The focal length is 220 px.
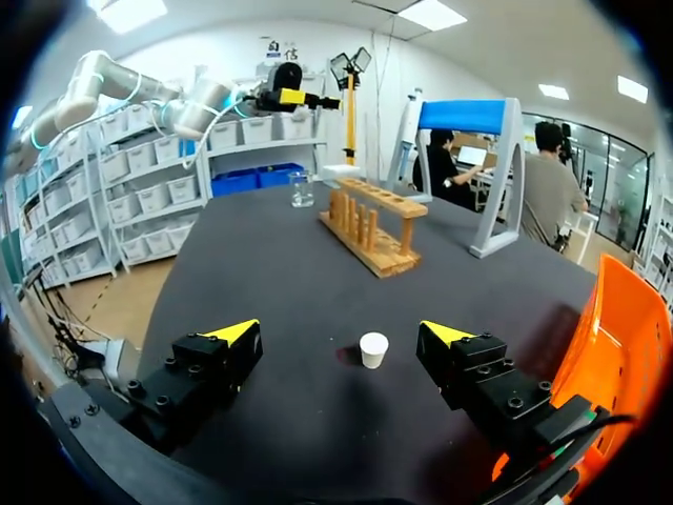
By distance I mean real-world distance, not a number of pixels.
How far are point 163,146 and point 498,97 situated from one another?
231.35 inches

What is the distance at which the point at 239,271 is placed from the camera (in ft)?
0.96

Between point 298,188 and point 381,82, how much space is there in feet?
8.99

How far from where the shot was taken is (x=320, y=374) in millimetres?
159

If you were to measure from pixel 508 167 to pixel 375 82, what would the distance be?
283.5cm

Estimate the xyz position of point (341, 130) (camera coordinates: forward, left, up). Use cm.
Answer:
(241.3, 0.0, 138.6)

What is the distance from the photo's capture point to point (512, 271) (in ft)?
0.88

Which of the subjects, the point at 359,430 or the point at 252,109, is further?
the point at 252,109

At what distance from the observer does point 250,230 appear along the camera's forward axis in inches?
16.69

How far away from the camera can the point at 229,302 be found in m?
0.23

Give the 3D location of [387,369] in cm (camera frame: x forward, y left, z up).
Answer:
(16.0, -3.8, -10.1)

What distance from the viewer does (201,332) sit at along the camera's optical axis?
0.611ft

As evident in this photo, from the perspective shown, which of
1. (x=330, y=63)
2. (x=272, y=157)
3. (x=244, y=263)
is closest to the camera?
(x=244, y=263)

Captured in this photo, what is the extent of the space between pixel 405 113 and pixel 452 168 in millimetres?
1474

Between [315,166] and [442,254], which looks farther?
[315,166]

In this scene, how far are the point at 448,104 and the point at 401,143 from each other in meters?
0.16

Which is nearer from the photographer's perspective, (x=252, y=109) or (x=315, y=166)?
(x=252, y=109)

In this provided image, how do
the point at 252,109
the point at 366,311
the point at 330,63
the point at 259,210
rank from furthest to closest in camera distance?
the point at 330,63 > the point at 259,210 > the point at 252,109 > the point at 366,311

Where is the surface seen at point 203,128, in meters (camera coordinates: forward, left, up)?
(0.382, 0.314, 0.268)

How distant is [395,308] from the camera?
0.742ft

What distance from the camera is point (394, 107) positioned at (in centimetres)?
253.0

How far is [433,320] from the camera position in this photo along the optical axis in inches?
8.09

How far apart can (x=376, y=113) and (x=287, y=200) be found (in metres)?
2.51
